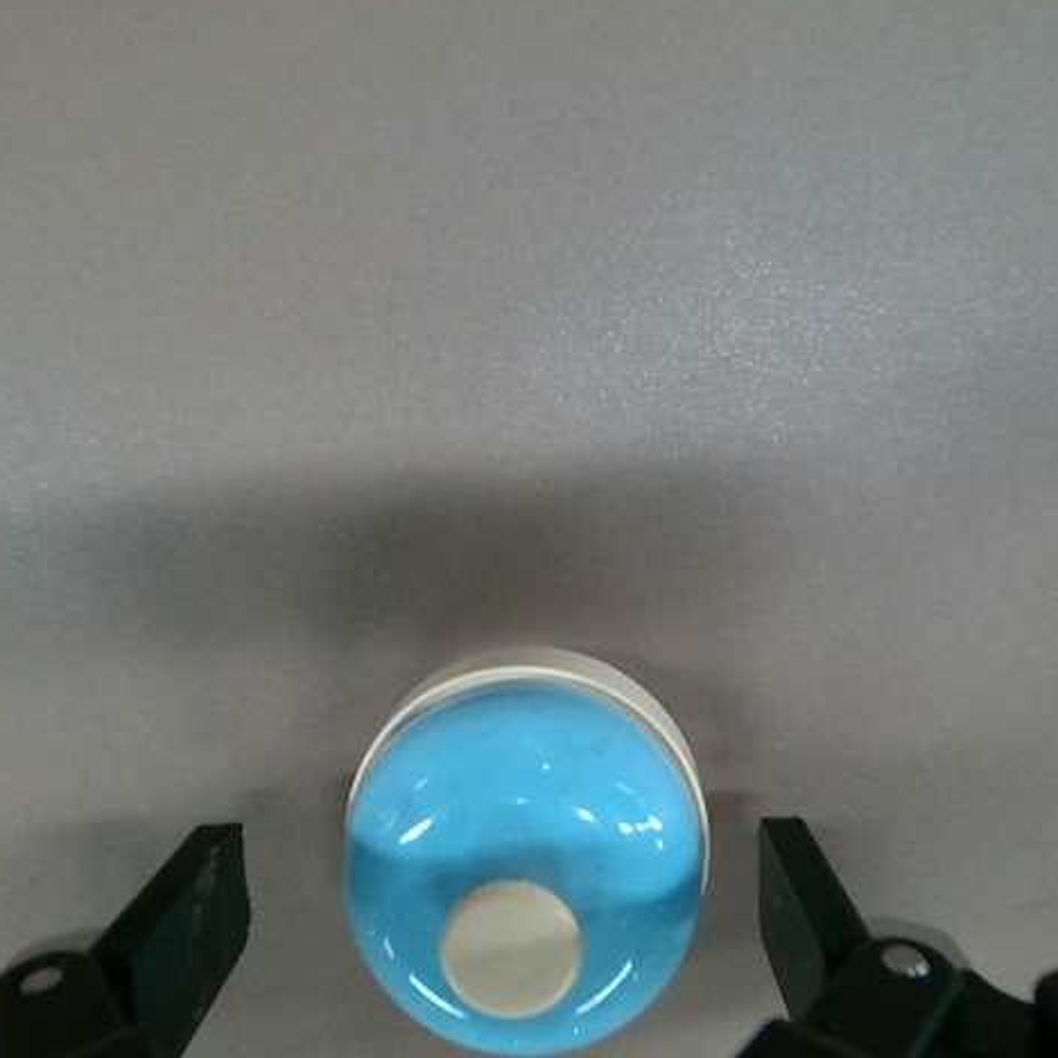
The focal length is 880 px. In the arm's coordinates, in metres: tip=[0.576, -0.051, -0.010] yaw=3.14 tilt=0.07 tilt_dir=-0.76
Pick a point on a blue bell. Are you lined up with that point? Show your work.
Blue bell: pixel (527, 857)
Going straight down, the gripper lands at: (500, 837)
Offset right in the image ~ 0.008 m
Offset up in the image ~ 0.013 m (as if seen from straight overhead; perspective puts the point's pixel below the landing spot)
Image right, in the arm's axes = (cos(yaw), sin(yaw)) = (cos(3.14), sin(3.14)) = (-1.000, 0.002)
Image up, in the arm's axes = (-sin(yaw), cos(yaw)) = (-0.002, -1.000)
Move = offset right * image right + offset up * image up = 0.008 * (-1.000, 0.002) + 0.013 * (-0.002, -1.000) = (-0.008, -0.013) m
Goal = tip + move = (0.576, -0.051) + (-0.008, -0.013) = (0.568, -0.064) m
Length of the move = sqrt((-0.008)**2 + (-0.013)**2) = 0.015 m
Lined up (within 0.02 m)? 0.015 < 0.02, so yes
